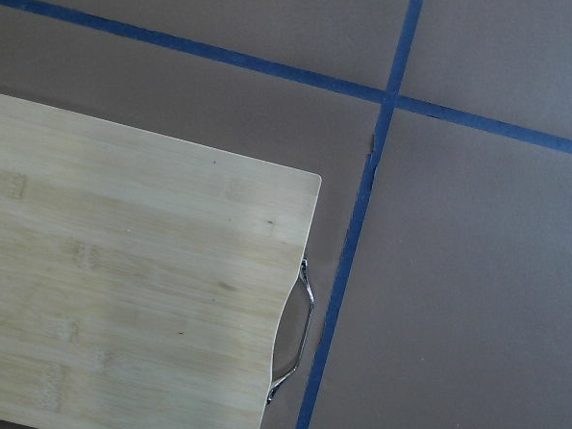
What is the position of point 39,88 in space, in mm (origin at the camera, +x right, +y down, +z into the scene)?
(-190, -97, 345)

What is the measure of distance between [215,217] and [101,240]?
0.088 m

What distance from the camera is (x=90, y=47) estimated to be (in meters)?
0.344

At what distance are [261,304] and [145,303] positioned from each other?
8.8 cm

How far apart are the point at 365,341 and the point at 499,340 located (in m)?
0.109

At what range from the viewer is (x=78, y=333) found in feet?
1.126

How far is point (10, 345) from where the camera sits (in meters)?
0.344

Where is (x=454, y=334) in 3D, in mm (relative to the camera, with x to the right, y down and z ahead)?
(136, 97, 357)

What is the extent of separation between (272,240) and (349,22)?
0.590 feet

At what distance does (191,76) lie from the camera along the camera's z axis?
0.346m

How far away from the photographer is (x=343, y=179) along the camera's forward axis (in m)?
0.350

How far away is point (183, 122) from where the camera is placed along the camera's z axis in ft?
1.138

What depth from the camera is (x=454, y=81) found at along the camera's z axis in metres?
0.347

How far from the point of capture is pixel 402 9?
1.128ft

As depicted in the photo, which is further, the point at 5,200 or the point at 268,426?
the point at 268,426

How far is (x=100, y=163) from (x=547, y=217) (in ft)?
1.156

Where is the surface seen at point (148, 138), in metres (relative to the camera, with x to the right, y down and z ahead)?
(-0.104, -0.057, 0.338)

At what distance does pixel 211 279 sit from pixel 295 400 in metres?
0.121

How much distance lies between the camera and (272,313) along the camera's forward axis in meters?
0.344
